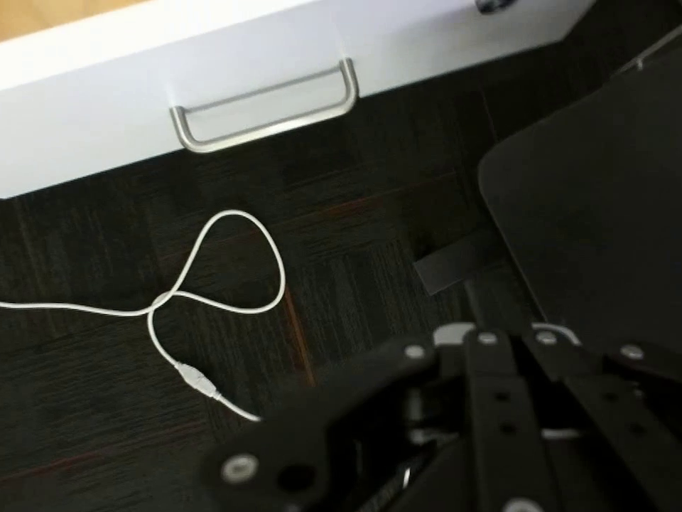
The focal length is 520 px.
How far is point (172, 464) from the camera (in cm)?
100.5
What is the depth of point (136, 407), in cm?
100.2
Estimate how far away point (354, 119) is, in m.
1.00
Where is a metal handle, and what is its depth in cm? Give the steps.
Pixel: (201, 146)
Endpoints: (177, 133), (357, 83)
Apparent size = √((357 - 177)² + (133 - 83)²) = 187 px
Actual size ≈ 10.4 cm
Distance = focal length · actual size / apparent size = 520 · 10.4 / 187 = 28.9 cm
